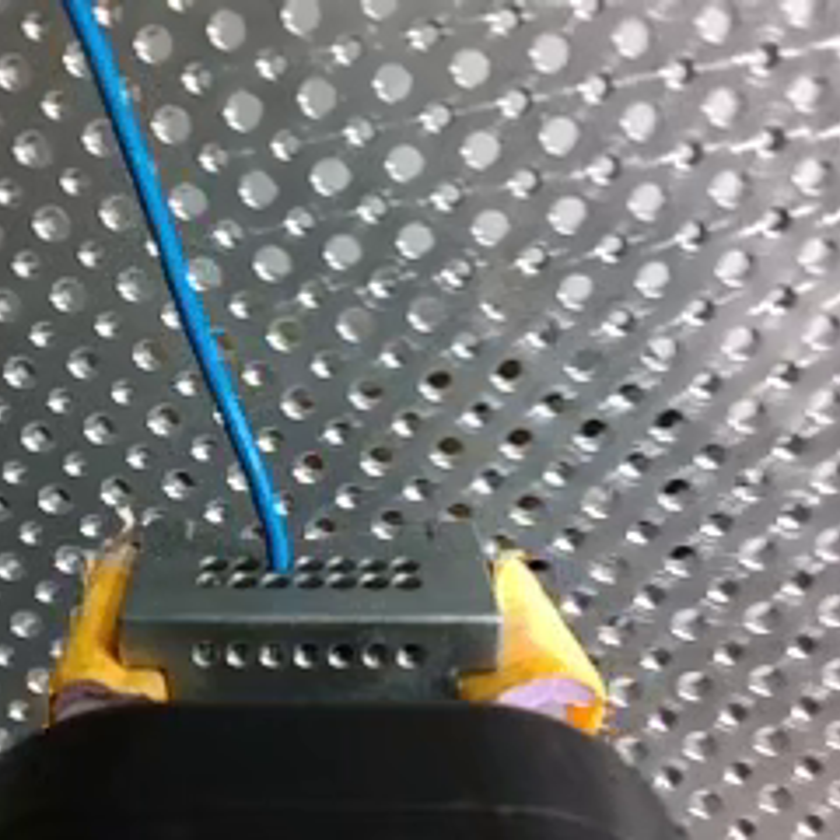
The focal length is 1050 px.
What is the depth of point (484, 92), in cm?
27.0
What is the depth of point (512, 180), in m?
0.277
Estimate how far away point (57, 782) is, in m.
0.079
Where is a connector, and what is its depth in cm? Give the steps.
Position in the image: (309, 614)
Edges: (120, 609), (498, 614)
Size in the image = √((498 − 120)² + (614 − 609)²) = 378 px
Actual size ≈ 4.1 cm
Depth = focal length × actual size / size in the image = 1050 × 4.1 / 378 = 11.4 cm
